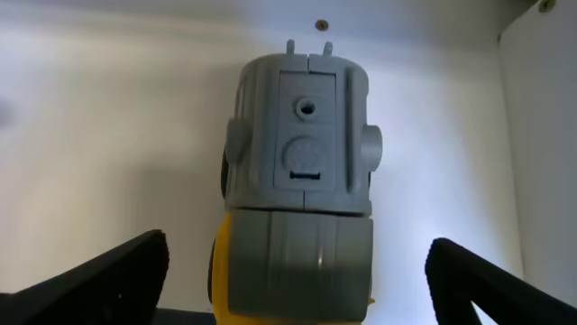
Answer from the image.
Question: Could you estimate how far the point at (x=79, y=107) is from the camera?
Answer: 154 millimetres

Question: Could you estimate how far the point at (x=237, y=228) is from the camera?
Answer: 81 millimetres

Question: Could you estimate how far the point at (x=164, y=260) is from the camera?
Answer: 97 millimetres

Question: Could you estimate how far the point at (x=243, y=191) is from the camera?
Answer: 82 millimetres

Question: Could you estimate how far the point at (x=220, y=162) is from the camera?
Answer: 150 millimetres

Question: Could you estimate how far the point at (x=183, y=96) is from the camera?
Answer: 159 millimetres

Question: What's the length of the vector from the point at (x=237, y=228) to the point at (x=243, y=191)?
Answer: 10 millimetres

